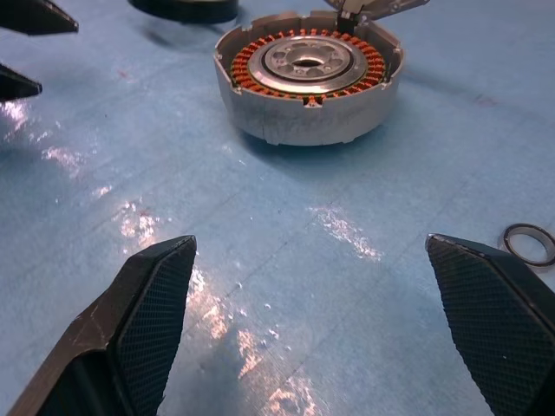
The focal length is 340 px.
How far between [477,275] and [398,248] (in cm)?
7.5

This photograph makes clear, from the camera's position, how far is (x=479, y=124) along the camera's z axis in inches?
8.09

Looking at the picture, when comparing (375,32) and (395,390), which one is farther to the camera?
(375,32)

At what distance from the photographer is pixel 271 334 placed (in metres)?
0.131

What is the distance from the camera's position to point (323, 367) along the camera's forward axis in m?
0.123

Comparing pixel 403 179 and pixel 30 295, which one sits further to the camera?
pixel 403 179

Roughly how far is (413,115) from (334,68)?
0.065 meters

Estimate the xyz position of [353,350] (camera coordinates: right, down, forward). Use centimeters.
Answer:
(2.9, 5.3, 12.6)

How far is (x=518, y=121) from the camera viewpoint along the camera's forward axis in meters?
0.203

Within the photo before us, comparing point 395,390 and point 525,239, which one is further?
point 525,239

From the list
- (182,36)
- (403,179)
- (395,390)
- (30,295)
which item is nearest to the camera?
(395,390)

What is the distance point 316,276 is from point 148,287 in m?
0.089

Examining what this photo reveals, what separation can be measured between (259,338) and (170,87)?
0.188m

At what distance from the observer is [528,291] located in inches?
2.59

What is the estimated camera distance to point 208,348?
12.9 cm

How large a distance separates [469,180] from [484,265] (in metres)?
0.121

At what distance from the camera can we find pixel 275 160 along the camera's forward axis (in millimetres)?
190

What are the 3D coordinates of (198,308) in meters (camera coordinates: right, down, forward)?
(-0.030, 0.041, 0.138)

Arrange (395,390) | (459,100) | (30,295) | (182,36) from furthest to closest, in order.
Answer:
(182,36) > (459,100) > (30,295) > (395,390)

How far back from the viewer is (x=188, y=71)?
255mm

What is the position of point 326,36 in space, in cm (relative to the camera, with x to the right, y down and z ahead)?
(3.2, -10.3, 20.6)

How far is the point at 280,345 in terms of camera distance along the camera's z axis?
0.129 m

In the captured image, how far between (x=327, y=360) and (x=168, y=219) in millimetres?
97
